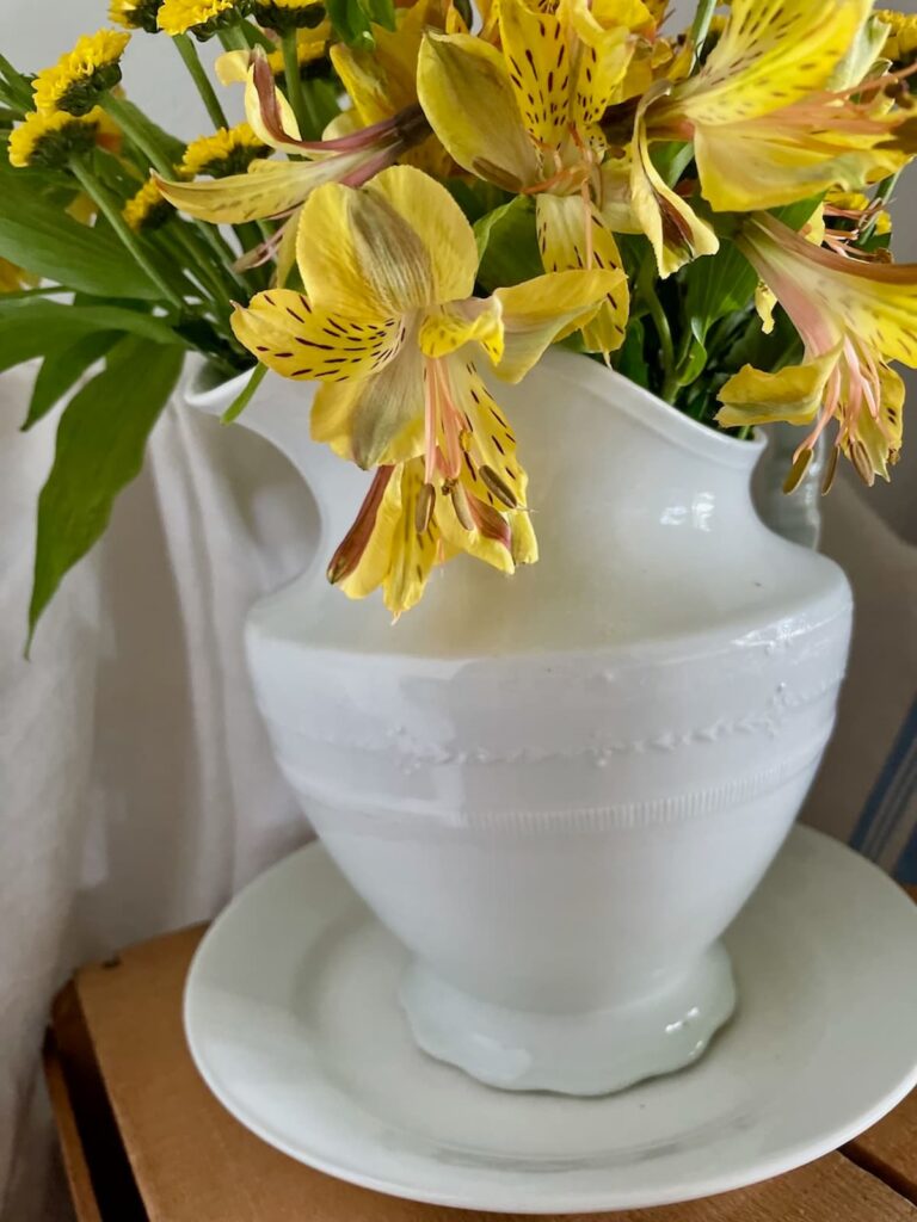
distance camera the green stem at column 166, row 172 About 39.8 centimetres.
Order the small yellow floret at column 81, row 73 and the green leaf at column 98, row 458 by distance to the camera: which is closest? The nearer one is the small yellow floret.
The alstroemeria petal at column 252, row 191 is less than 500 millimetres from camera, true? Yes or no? Yes.
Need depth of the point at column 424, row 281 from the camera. The point at column 424, row 281 sits about 33.3 centimetres away.
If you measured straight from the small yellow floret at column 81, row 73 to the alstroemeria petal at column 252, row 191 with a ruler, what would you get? Straight line: 5.4 centimetres.
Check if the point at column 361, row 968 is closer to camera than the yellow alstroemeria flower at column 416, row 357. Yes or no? No.
